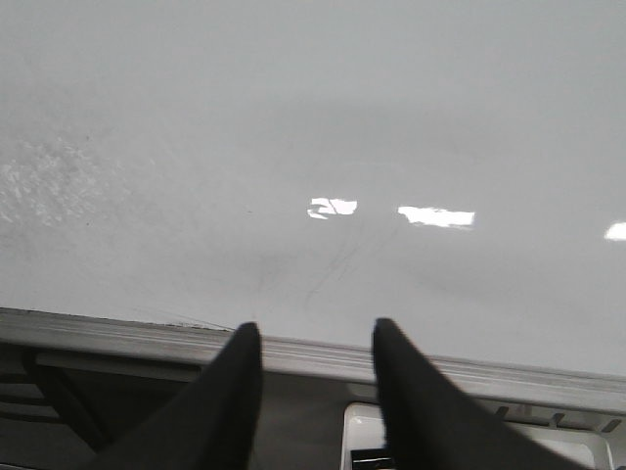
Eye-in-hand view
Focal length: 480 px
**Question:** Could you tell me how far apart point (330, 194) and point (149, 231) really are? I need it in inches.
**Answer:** around 4.1 in

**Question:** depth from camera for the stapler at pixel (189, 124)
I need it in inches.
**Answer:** I can't see the stapler here.

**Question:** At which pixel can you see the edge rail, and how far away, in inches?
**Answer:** (118, 334), 10.9 in

